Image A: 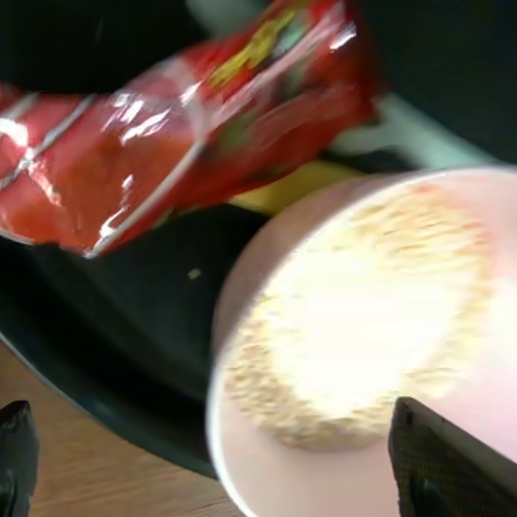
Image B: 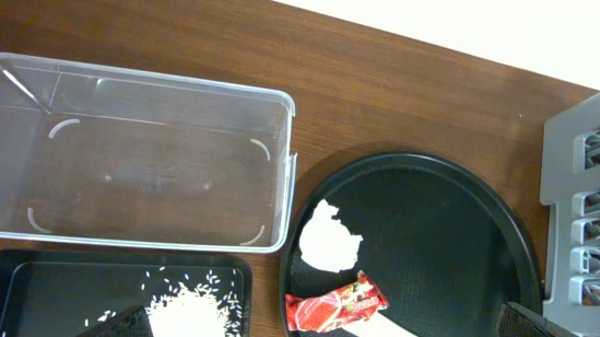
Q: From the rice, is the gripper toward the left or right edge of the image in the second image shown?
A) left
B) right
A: B
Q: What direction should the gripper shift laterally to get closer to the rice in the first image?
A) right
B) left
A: A
